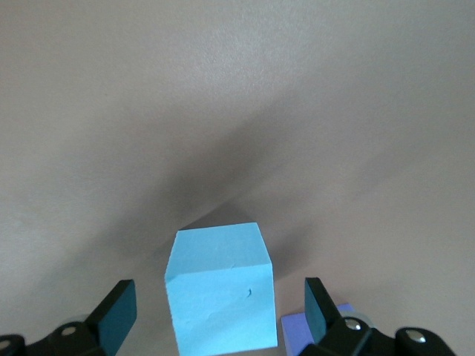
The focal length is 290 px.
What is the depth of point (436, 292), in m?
0.246
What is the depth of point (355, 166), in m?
0.211
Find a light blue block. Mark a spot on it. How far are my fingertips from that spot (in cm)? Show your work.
Where the fingertips would meet: at (220, 283), depth ≈ 16.4 cm
Light blue block: at (218, 276), depth ≈ 15.5 cm
Forward = object depth - fingertip depth = 15.5 - 16.4 = -0.9 cm
Right of the fingertips ≈ 0.0 cm
Down from the fingertips ≈ -0.7 cm
Distance = √(forward² + right² + down²) = √((-0.9)² + 0.0² + (-0.7)²) = 1.1 cm
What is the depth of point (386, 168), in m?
0.213
